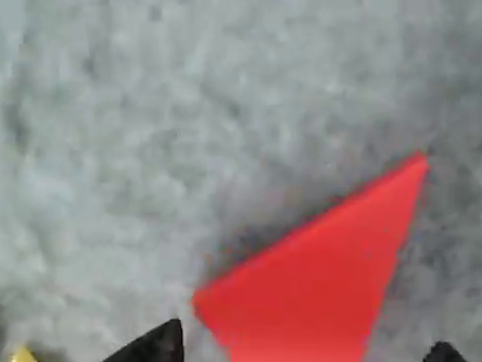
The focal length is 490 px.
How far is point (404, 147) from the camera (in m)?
0.126
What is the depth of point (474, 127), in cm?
12.4
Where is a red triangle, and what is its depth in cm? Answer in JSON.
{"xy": [312, 313], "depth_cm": 12.9}
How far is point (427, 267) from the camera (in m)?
0.134
